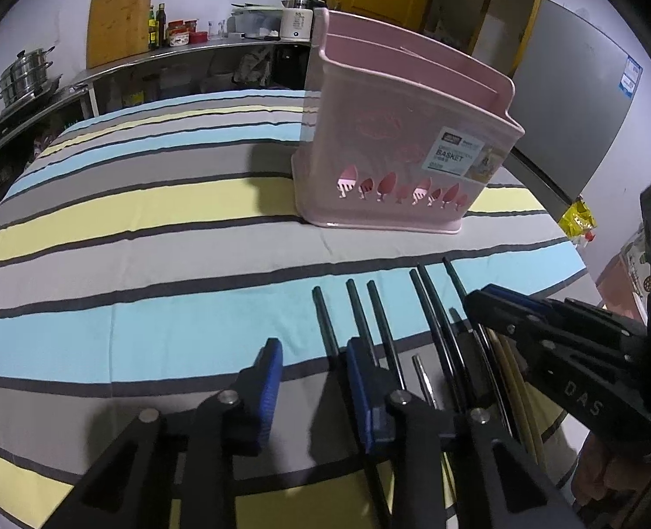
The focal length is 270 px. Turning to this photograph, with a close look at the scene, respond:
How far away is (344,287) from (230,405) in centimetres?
9.6

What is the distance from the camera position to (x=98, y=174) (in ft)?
0.574

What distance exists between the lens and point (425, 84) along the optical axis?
0.476ft

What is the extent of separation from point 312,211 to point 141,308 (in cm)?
12.4

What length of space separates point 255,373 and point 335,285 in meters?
0.074

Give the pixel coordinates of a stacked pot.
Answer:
(23, 81)

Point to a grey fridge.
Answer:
[579,106]

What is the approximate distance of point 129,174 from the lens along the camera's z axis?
0.181 m

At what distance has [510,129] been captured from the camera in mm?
129

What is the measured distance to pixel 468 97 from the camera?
0.151 meters

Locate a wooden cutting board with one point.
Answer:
[118,20]

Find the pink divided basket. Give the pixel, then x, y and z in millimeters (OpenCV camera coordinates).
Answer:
[395, 150], at (42, -67, 146)

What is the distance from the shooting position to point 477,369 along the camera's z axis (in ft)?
0.444

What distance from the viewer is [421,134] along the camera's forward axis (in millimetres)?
136

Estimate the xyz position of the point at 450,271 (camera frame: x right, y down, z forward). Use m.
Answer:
(0.089, 0.004, 0.176)

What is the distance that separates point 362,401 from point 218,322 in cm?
8.2

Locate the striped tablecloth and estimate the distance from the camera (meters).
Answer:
[163, 308], 0.122 meters

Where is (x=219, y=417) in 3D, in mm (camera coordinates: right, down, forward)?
(-30, 44, 64)

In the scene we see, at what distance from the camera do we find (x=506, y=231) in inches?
8.99

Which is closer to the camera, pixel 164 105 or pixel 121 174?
pixel 121 174

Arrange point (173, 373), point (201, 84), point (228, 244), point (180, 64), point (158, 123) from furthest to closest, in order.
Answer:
point (201, 84), point (180, 64), point (158, 123), point (228, 244), point (173, 373)

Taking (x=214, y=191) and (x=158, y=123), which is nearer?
(x=214, y=191)
